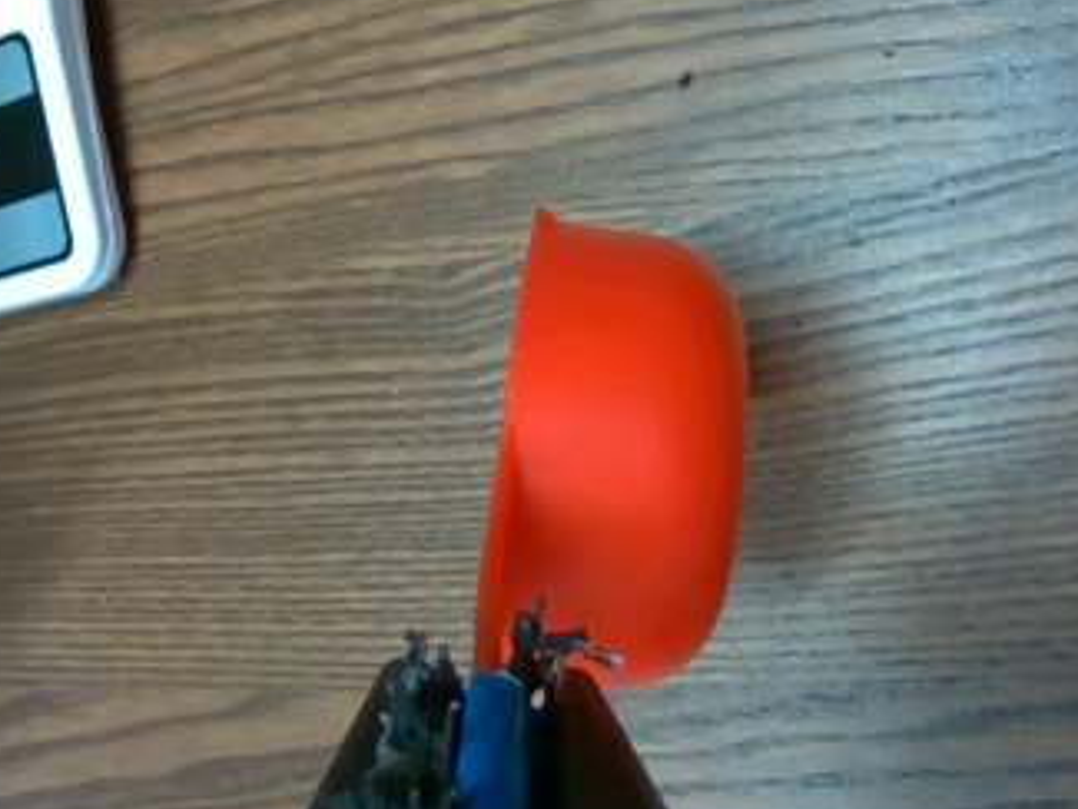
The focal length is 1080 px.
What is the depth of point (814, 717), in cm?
19.9
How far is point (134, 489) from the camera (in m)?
0.266
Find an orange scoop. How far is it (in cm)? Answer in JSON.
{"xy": [621, 416], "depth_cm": 12.0}
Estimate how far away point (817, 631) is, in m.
0.199
